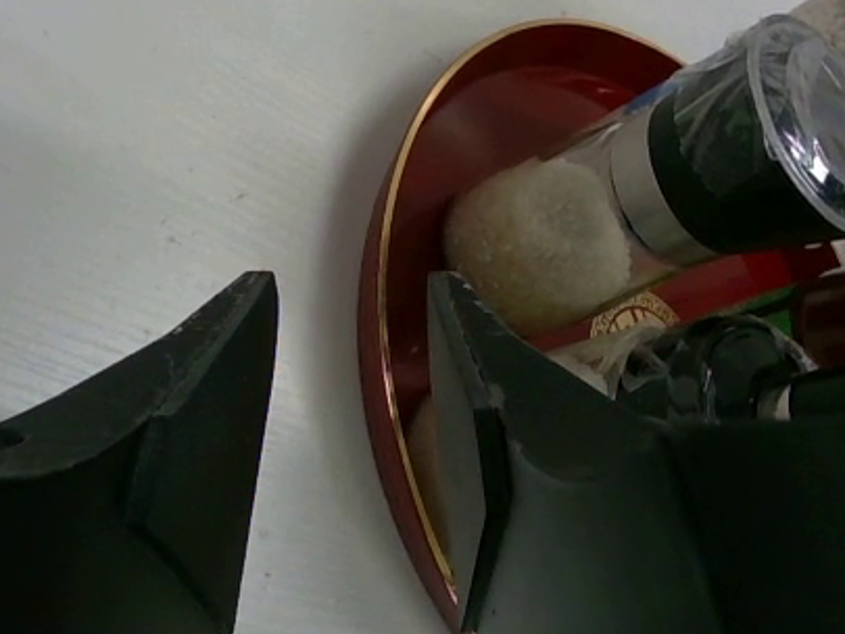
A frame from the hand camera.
- Are the gripper fingertips closer than 10 cm to the round red tray @ (530, 84)? (yes/no)
- No
